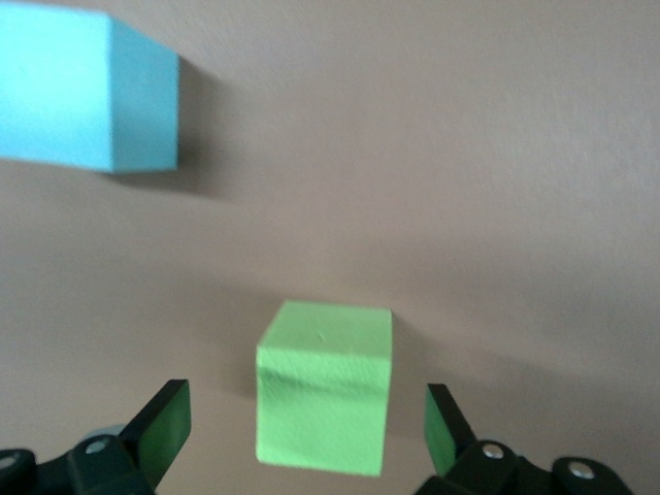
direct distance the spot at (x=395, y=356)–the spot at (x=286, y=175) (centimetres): 12.1
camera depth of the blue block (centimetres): 15.5
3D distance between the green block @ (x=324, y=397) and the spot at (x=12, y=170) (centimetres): 21.5
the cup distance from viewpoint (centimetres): not in view
